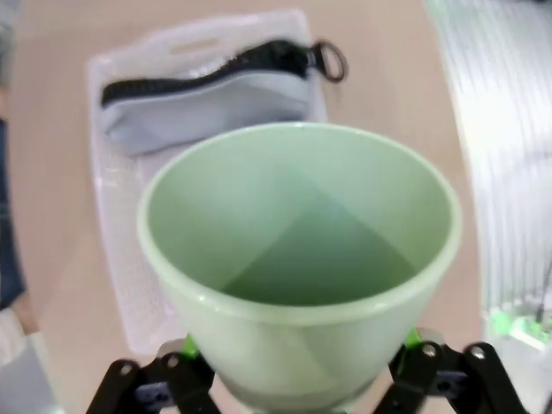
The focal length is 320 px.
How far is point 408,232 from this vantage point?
0.101 meters

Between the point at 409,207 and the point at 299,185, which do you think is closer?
the point at 409,207

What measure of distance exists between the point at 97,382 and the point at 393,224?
454 millimetres

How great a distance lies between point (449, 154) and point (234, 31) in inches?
10.54

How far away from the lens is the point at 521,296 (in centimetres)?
46.2

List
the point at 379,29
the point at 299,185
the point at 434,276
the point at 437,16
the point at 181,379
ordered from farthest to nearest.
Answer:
the point at 437,16 > the point at 379,29 > the point at 299,185 > the point at 181,379 > the point at 434,276

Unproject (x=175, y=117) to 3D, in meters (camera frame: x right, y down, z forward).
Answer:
(-0.088, -0.079, 0.264)

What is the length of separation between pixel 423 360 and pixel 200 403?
0.230ft

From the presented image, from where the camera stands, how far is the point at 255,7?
1.082 ft

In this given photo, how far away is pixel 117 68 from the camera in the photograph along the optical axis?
0.276 meters

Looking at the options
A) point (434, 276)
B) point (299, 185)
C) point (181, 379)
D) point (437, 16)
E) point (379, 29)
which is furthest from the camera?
point (437, 16)

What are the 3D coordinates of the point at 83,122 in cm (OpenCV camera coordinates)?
(-24.0, -10.6, 34.1)

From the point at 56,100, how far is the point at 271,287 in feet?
1.300

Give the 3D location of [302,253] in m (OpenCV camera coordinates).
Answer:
(0.011, 0.020, 0.136)

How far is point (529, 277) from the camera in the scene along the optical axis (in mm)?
462

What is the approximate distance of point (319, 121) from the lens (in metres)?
0.265

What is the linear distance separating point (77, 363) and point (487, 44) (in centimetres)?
87.2

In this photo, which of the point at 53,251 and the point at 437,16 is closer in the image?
the point at 53,251

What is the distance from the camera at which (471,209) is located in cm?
33.0

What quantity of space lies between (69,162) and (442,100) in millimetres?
462

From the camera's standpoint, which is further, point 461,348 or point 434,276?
point 461,348

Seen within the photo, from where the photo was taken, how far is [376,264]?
0.119 metres

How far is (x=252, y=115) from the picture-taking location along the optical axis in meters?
0.273
